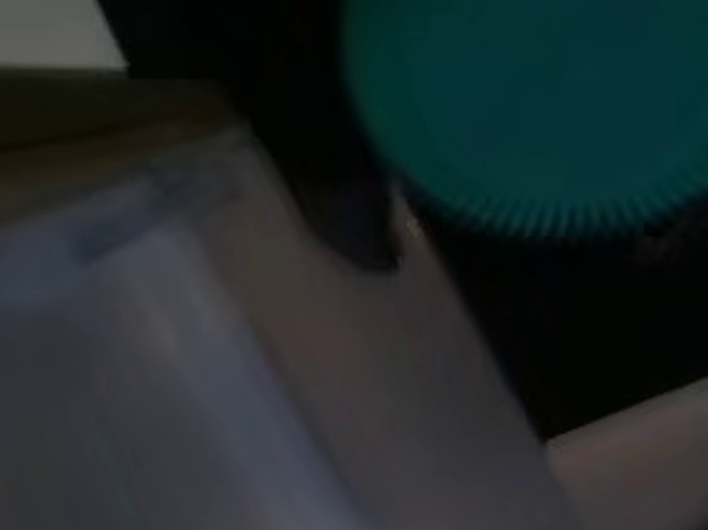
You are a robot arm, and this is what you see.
[request] What's the depth of the spot at (460, 25) in this frame? Tell me briefly.
[reply] In camera coordinates, the spot at (460, 25) has a depth of 0.074 metres.
[request] For this image, is the spot at (637, 117) less than 0.09 metres away from the camera? Answer yes or no.
[reply] Yes.
[request] Estimate how far from the lens the spot at (672, 45) is. Tell me briefly.
[reply] The z-distance from the camera to the spot at (672, 45) is 0.073 metres.
[request] How much distance separates the camera from the spot at (689, 136)? Tell me briefly.
[reply] The camera sees the spot at (689, 136) at a depth of 0.072 metres.
[request] How far from the camera would you say the spot at (647, 67) is? Tell me briefly.
[reply] The z-distance from the camera to the spot at (647, 67) is 0.073 metres.
[request] Is the separation between the spot at (605, 141) and the camera under 0.041 metres? Answer yes or no.
[reply] No.
